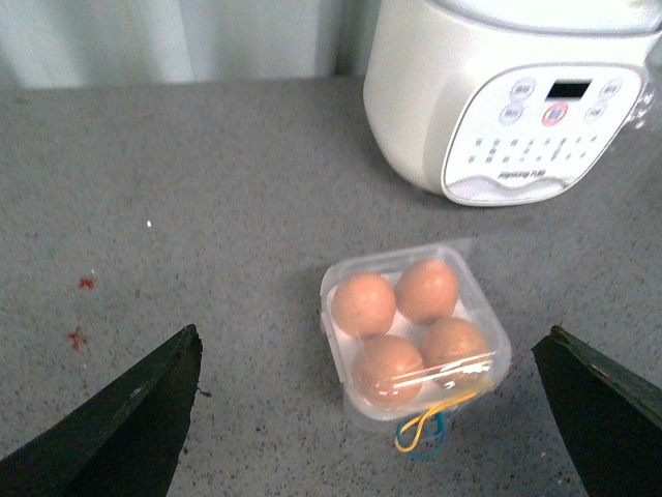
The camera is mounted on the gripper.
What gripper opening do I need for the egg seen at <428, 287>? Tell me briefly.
For the egg seen at <428, 287>, the width is 4.1 centimetres.
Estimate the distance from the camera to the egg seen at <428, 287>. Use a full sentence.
The picture puts the egg seen at <428, 287> at a depth of 26.4 centimetres.
